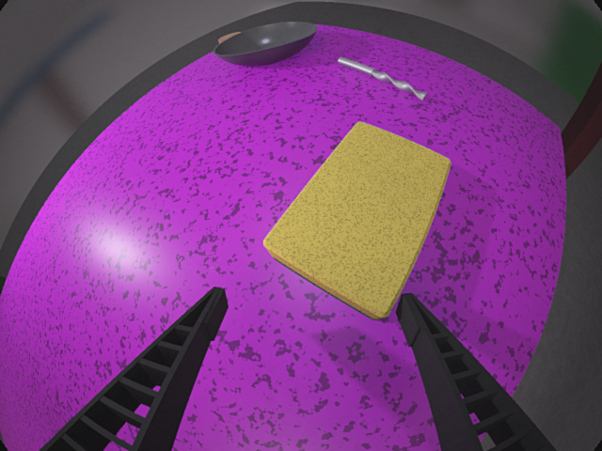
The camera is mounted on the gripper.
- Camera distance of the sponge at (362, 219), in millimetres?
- Around 113 millimetres.
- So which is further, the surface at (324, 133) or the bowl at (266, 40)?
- The bowl at (266, 40).
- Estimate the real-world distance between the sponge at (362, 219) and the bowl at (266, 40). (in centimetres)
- Around 36.6 centimetres.
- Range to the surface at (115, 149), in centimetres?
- Around 23.9 centimetres.
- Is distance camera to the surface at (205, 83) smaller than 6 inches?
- No.
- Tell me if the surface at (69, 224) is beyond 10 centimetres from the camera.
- Yes.
